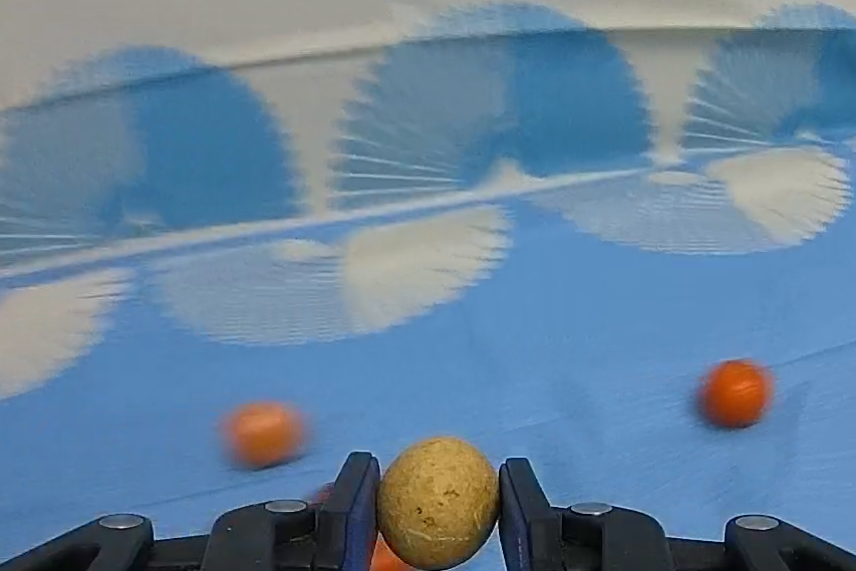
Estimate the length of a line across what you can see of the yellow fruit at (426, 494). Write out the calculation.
True span ≈ 2.2 cm
Opposite edges: (392, 464), (483, 543)
Span in the image = √((483 - 392)² + (543 - 464)²) = 121 px
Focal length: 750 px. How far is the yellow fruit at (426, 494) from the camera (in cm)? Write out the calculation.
Distance = focal length · true span / span in the image = 750 · 2.2 / 121 = 13.6 cm
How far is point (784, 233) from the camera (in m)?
0.510
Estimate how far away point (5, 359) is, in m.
0.497
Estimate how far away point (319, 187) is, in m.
0.595
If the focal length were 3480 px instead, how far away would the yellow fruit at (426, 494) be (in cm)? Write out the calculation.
Distance = focal length · true span / span in the image = 3480 · 2.2 / 121 = 63.3 cm
